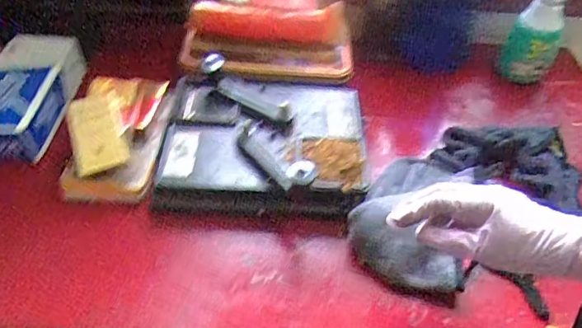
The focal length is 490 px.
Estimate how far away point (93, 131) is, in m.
0.577
